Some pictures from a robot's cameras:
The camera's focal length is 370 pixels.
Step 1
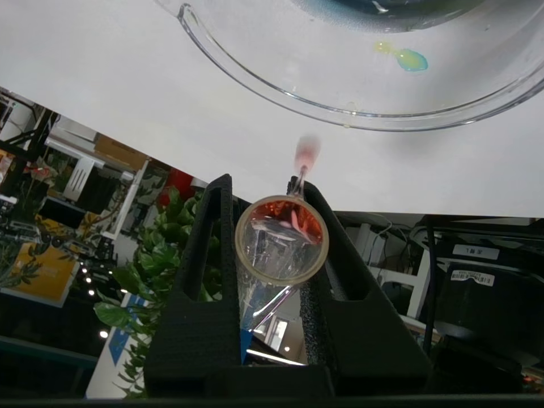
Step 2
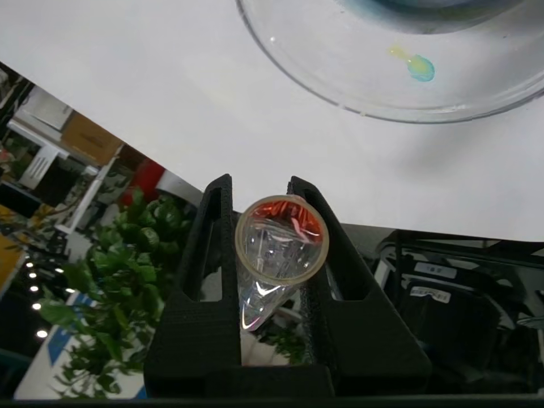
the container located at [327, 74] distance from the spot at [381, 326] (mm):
94
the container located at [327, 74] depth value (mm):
137
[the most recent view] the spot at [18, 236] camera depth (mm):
2397
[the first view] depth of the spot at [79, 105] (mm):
374
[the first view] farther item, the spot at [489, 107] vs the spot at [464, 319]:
spot at [464, 319]
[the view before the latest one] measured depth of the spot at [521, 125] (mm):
170
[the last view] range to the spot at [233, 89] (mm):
243
